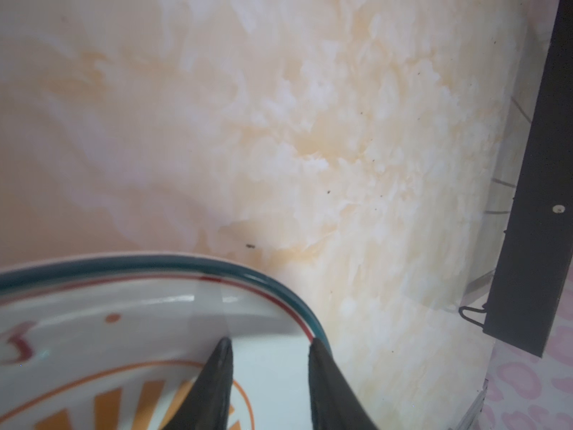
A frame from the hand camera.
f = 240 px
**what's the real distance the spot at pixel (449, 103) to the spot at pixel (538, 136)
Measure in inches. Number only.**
6.2

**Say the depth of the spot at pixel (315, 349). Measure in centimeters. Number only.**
8.5

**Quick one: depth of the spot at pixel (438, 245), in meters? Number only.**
0.247

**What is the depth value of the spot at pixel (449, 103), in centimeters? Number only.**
20.4

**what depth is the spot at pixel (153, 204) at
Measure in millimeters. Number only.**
76

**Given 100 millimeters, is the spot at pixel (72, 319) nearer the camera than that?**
Yes

